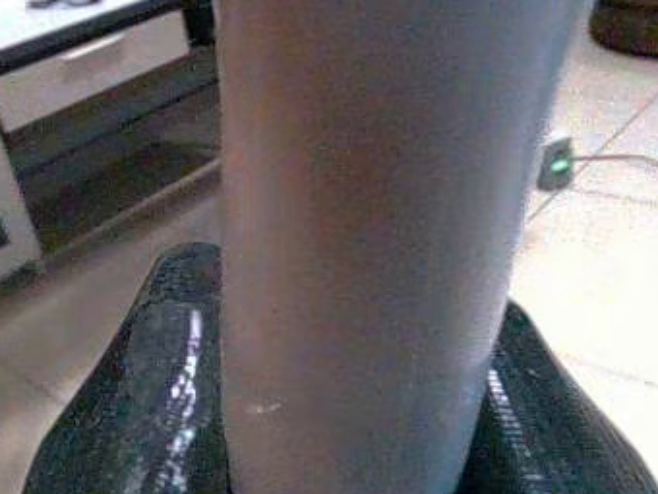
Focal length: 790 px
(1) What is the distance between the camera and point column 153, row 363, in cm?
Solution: 6.4
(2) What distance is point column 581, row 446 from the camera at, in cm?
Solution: 6.0
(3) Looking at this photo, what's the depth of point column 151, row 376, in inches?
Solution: 2.5
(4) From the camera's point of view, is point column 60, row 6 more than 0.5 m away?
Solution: Yes.
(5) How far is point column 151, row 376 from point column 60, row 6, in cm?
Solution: 91.8
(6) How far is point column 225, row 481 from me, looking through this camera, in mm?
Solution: 62
